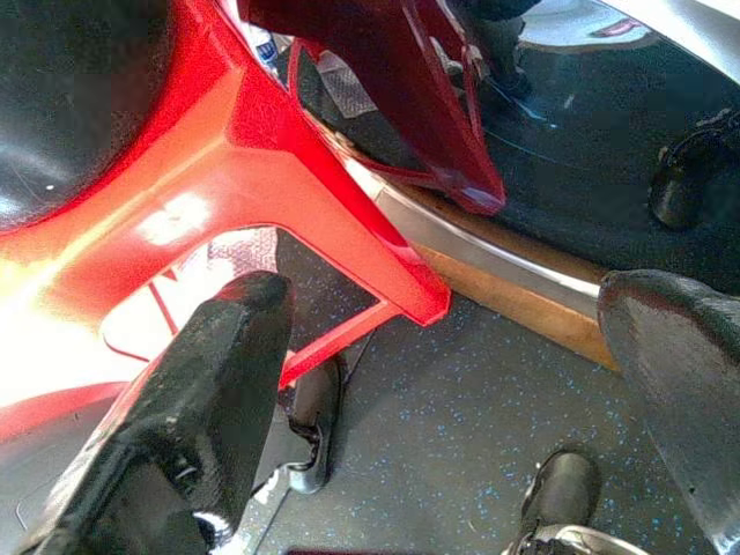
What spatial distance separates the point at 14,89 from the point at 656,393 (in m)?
0.26

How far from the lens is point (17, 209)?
0.24 meters

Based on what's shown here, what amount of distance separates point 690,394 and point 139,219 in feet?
0.87

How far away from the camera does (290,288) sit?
0.10 metres

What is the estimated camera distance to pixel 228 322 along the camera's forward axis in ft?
0.23

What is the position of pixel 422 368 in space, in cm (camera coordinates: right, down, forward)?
(6.6, 13.2, 63.0)

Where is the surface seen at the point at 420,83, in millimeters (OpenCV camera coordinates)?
(36, -144, 361)

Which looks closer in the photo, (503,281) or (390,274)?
(390,274)

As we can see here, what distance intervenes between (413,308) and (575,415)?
0.24 metres

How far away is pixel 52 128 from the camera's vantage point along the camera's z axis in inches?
8.79

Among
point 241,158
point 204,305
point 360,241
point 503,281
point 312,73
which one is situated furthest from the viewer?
point 503,281

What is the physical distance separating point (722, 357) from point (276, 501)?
0.68m

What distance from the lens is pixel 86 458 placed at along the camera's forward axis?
0.198 ft

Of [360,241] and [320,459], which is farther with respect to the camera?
[320,459]

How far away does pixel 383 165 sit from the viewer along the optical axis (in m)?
0.56

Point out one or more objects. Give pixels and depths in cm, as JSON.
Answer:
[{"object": "floor", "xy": [464, 441], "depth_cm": 59.6}]

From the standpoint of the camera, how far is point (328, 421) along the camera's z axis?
2.046ft

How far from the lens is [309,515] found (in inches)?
24.74
